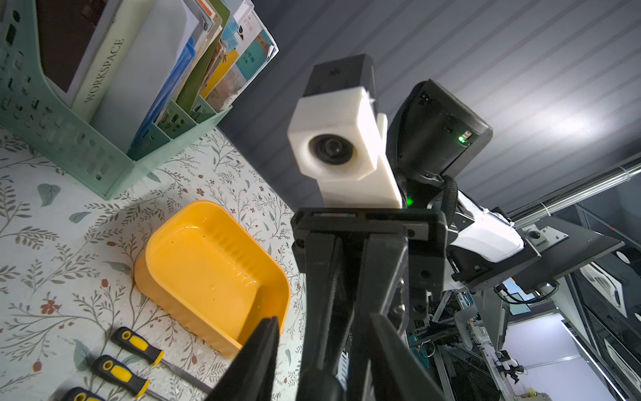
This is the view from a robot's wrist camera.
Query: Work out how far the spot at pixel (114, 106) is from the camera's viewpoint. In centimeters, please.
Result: 28.5cm
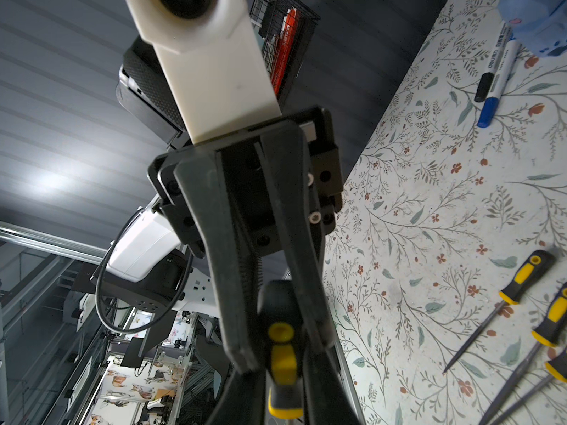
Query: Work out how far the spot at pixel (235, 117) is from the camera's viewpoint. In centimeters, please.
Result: 12.4cm
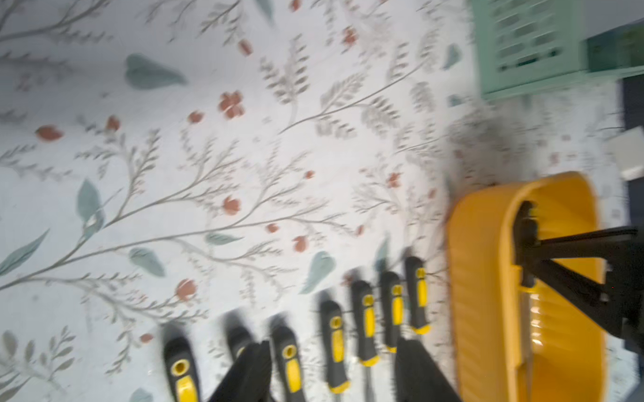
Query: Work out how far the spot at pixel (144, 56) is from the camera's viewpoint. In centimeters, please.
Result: 17.1cm
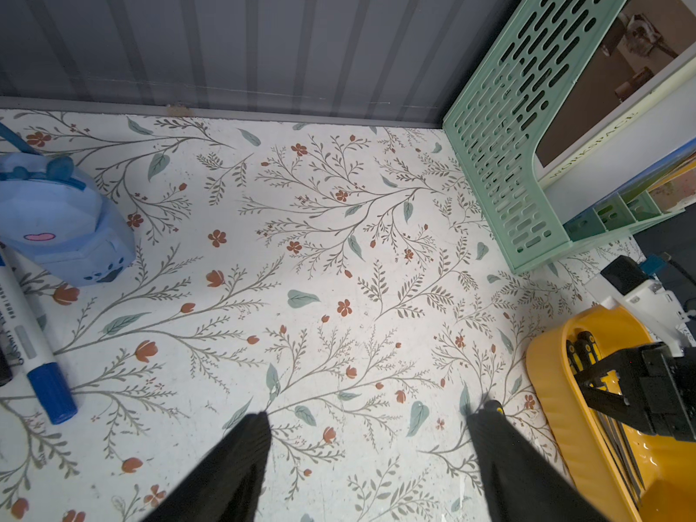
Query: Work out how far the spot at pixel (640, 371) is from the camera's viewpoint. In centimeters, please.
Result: 25.1cm
